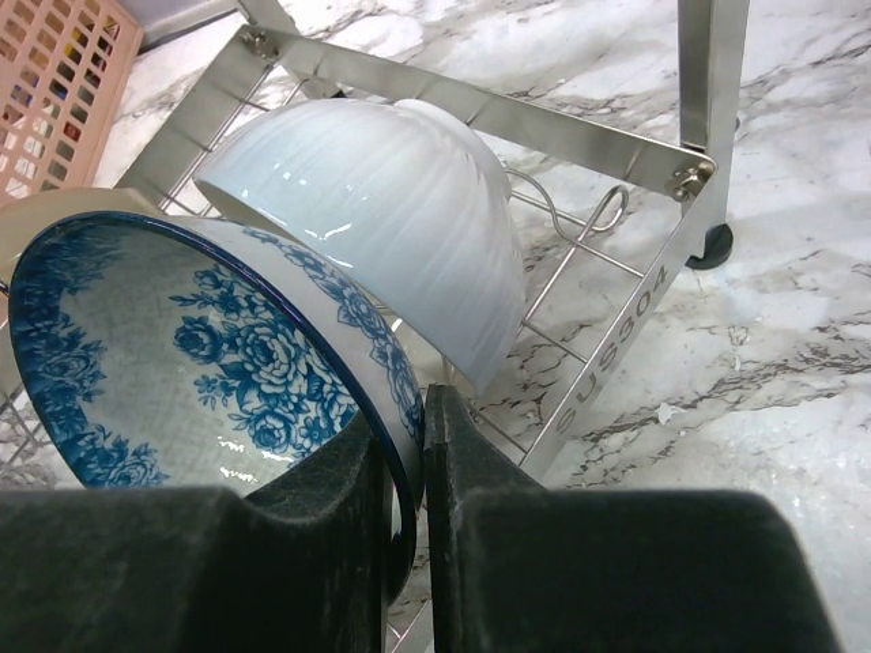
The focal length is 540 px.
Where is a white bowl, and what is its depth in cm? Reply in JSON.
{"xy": [395, 191], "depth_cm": 13.7}
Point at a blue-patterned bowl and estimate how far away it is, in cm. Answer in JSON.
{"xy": [192, 350], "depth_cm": 16.0}
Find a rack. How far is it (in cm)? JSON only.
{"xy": [687, 173], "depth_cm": 17.8}
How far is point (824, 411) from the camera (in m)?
0.196
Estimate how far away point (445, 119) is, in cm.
16.7
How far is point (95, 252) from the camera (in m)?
0.129
